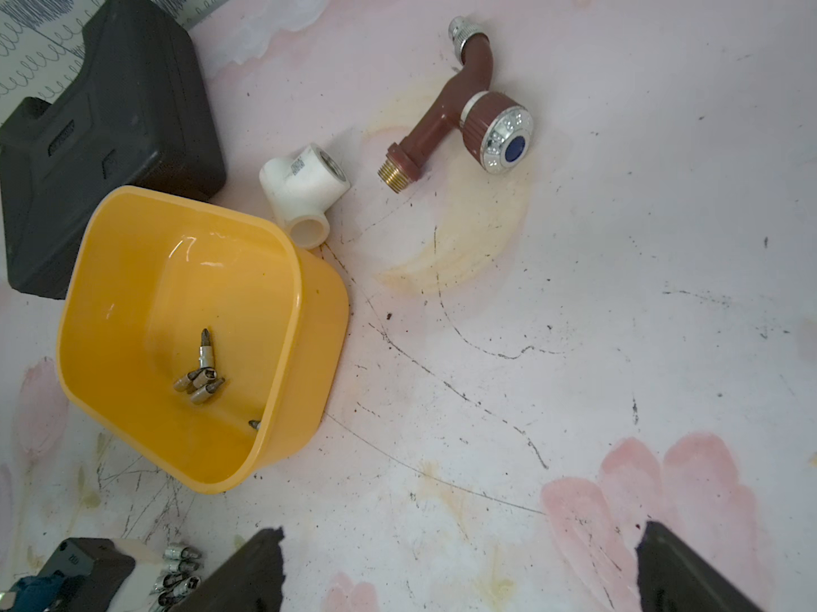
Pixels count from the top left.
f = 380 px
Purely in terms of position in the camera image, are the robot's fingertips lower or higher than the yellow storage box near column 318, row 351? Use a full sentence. The robot's fingertips are lower in the camera image.
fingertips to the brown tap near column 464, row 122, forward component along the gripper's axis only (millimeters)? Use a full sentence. In the pointing direction, the distance still to close between the jaws and the brown tap near column 464, row 122 is 194 mm.
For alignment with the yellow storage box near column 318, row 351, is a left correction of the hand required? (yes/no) Yes.
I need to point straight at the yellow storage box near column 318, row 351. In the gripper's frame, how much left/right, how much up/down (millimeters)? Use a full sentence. The in-plane displacement from the gripper axis to the yellow storage box near column 318, row 351 amounts to 91 mm to the left and 34 mm down.
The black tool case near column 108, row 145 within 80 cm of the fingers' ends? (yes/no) Yes.
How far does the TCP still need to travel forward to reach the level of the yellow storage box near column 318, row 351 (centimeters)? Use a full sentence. The forward offset of the yellow storage box near column 318, row 351 from the gripper's fingertips along the approach axis is 15.2 cm.
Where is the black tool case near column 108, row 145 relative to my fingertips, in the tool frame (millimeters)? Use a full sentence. Measured from the fingertips in the gripper frame, the black tool case near column 108, row 145 lies 292 mm to the left, 75 mm up and 279 mm forward.
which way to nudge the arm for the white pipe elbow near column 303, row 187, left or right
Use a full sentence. Compared with the jaws, the white pipe elbow near column 303, row 187 is off to the left.
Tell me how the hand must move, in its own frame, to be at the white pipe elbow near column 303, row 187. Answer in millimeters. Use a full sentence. Using the gripper's own axes, the move from the fingertips to the white pipe elbow near column 303, row 187 is 111 mm to the left, 52 mm up and 220 mm forward.
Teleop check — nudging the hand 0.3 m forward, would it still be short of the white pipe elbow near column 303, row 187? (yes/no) No.
